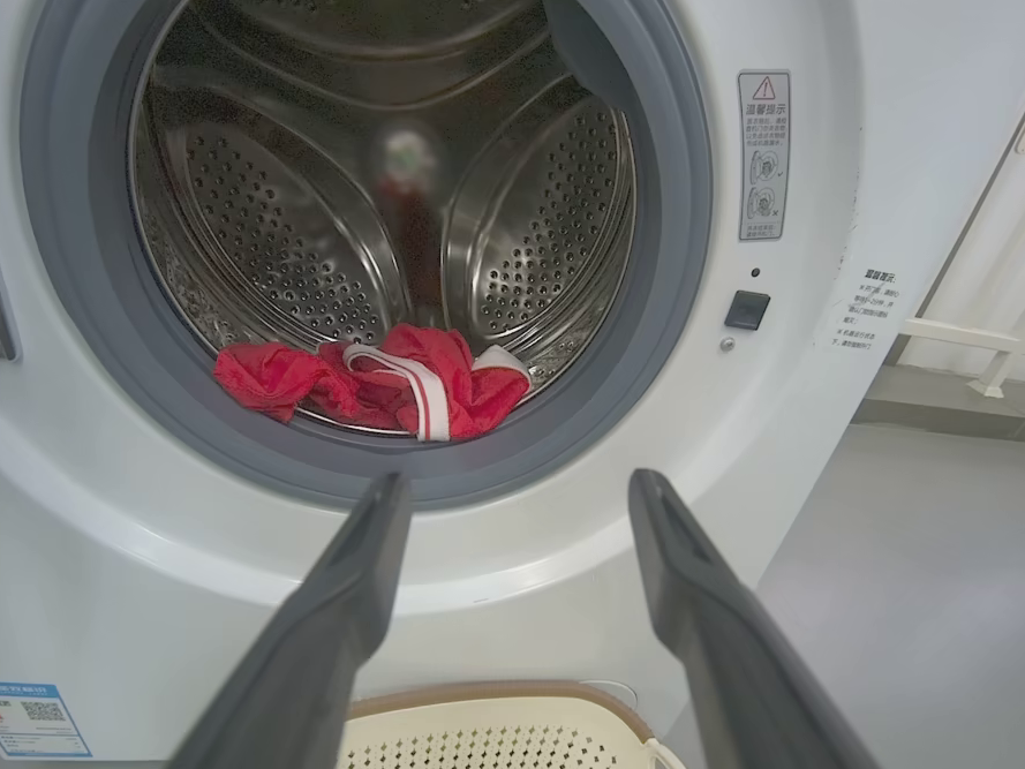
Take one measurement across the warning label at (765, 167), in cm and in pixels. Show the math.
Real size ≈ 8.4 cm
Edges: (765, 70), (765, 240)
Size in pixels = 240 − 70 = 170 px
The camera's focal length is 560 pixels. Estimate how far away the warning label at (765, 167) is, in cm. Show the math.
Distance from the camera = focal length × real size / size in pixels = 560 × 8.4 / 170 = 27.7 cm
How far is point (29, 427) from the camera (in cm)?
31.1
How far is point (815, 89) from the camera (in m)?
0.27
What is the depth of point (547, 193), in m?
0.62
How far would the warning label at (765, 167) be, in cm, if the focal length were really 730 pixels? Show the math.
Distance from the camera = focal length × real size / size in pixels = 730 × 8.4 / 170 = 36.1 cm
